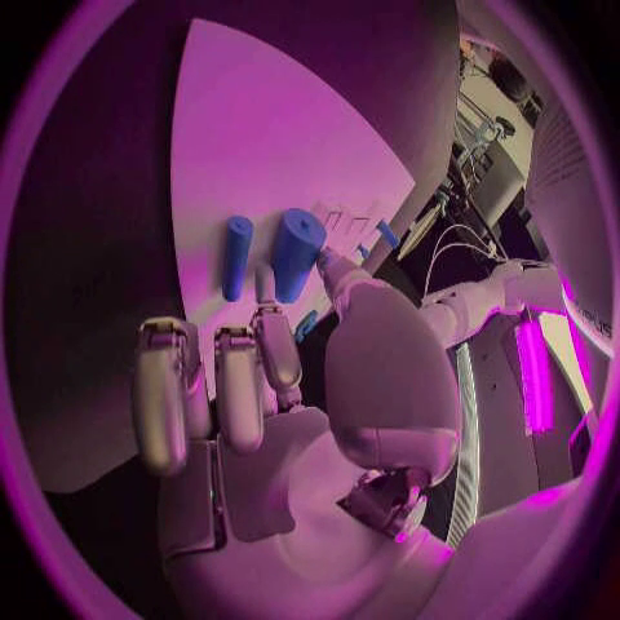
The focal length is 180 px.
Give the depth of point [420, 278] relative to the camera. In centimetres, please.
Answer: 225.7 cm
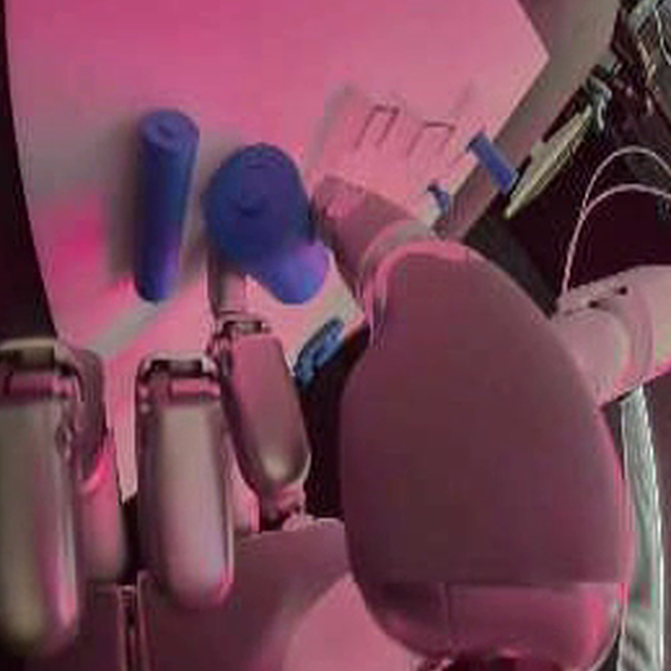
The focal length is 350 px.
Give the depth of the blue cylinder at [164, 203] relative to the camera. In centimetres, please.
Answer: 7.8 cm
